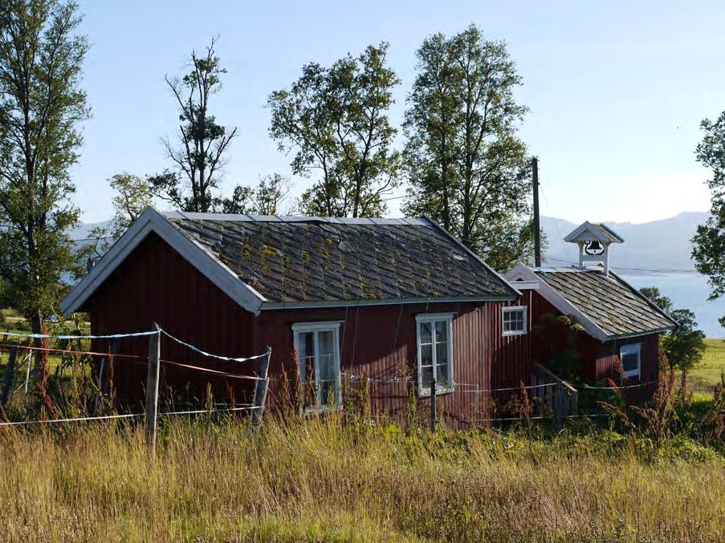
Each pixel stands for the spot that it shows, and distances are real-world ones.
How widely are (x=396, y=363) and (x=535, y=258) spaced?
16303 mm

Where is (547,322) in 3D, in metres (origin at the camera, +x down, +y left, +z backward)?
(1.35, -4.97, -22.88)

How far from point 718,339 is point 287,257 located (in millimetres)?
62414

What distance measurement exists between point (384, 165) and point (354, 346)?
69.8ft

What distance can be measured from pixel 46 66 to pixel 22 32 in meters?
1.36

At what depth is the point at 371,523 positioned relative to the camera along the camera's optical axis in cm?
694

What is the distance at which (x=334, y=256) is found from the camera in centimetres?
1684

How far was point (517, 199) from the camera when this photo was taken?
37034 mm

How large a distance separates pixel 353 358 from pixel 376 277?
184 centimetres

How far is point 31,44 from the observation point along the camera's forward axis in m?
29.4

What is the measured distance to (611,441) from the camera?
1236 cm

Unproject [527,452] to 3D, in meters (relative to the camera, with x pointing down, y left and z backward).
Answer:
(2.09, -1.90, -9.84)

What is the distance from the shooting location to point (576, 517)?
7.22 meters

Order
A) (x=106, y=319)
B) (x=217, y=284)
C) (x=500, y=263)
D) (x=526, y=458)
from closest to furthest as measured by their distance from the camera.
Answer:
(x=526, y=458) → (x=217, y=284) → (x=106, y=319) → (x=500, y=263)

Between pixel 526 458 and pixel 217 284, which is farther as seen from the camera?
pixel 217 284

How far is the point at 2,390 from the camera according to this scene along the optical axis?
15.0m

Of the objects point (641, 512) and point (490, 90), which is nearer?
point (641, 512)

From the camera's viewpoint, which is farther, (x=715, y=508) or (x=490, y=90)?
(x=490, y=90)

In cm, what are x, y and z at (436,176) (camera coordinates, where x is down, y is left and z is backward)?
(-404, -315, -3641)

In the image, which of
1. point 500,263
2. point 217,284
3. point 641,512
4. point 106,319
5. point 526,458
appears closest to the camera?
point 641,512

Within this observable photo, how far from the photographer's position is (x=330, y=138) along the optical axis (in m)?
35.7

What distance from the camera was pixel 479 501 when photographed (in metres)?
7.69

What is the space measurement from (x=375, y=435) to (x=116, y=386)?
8.06m
